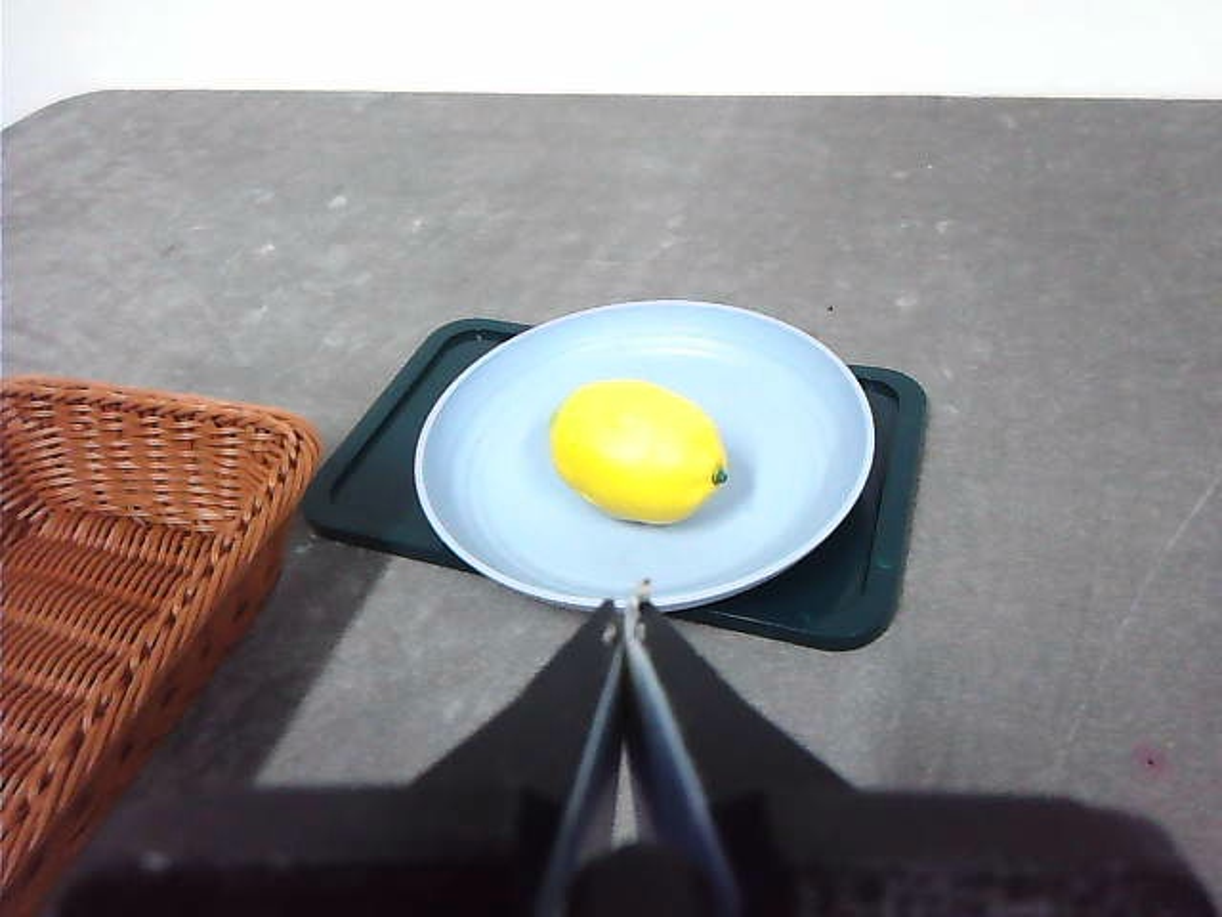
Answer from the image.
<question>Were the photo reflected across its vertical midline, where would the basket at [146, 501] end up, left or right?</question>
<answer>Right</answer>
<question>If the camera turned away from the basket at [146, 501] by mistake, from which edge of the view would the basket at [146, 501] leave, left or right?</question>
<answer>Left</answer>
